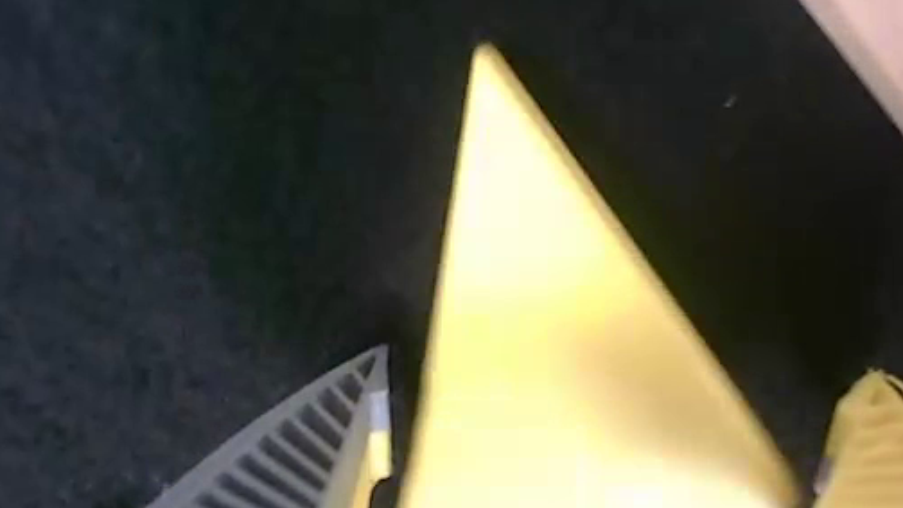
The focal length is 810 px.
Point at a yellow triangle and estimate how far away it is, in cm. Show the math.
Pixel: (569, 401)
Edges: (426, 361), (757, 417)
Size in pixels = √((757 − 426)² + (417 − 361)²) = 336 px
True size ≈ 4.3 cm
Distance = focal length × true size / size in pixels = 810 × 4.3 / 336 = 10.4 cm
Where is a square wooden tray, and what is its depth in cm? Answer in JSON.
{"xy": [893, 6], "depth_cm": 9.1}
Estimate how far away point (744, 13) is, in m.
0.10
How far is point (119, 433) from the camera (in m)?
0.12
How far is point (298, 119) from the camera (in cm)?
10.0
